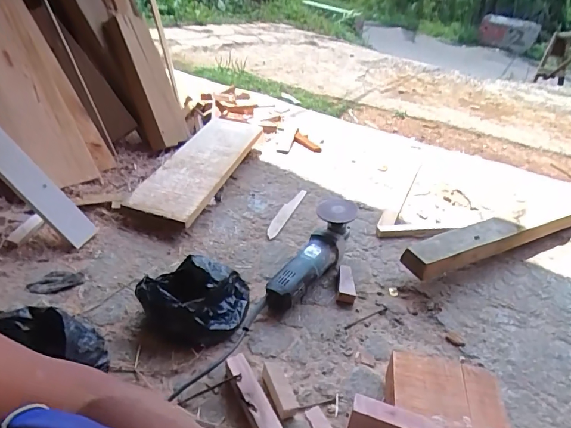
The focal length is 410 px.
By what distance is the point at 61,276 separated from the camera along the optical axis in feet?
2.521

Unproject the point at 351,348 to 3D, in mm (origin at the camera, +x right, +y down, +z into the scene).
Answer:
(114, 233, 708)

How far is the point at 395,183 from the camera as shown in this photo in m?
1.254

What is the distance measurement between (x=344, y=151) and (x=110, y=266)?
31.41 inches

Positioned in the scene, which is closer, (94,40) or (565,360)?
(565,360)

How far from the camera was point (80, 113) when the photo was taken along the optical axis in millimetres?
1057

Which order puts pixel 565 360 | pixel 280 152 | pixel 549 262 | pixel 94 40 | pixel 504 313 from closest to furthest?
pixel 565 360 < pixel 504 313 < pixel 549 262 < pixel 94 40 < pixel 280 152

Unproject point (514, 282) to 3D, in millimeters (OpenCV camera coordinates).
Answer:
(487, 145, 872)

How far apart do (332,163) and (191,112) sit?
0.508 metres

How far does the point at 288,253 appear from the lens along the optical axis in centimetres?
90.1

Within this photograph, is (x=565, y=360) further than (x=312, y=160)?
No

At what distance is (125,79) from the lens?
1.140m

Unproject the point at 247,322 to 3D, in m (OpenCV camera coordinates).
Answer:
(-0.066, 0.189, 0.710)

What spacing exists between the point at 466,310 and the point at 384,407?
16.41 inches

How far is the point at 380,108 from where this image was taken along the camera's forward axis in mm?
2054

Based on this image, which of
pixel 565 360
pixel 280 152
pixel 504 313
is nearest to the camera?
pixel 565 360

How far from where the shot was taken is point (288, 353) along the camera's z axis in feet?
2.258

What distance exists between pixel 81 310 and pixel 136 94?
662mm

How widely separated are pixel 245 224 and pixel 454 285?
48.4cm

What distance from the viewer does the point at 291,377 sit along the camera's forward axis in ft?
2.143

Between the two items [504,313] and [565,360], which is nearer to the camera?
[565,360]

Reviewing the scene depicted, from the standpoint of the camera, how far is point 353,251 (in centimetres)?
93.1

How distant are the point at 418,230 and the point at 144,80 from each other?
0.845 m
